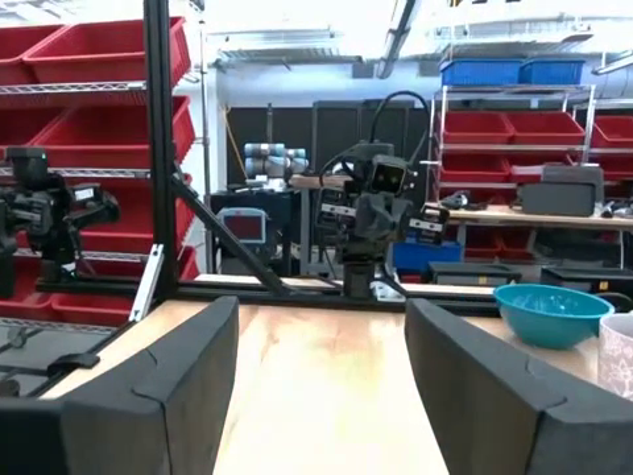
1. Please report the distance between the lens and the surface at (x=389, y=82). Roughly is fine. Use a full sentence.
Seen from the camera, the surface at (x=389, y=82) lies at a depth of 502 cm.
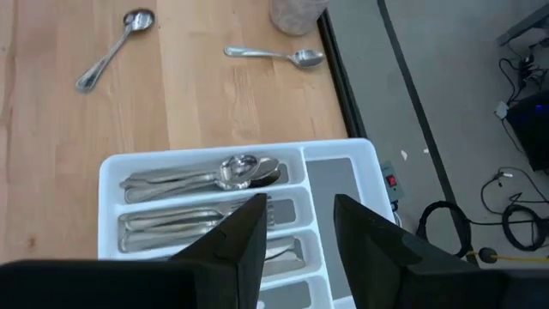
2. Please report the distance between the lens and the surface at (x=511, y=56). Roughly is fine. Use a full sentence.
Seen from the camera, the surface at (x=511, y=56) lies at a depth of 228 cm.
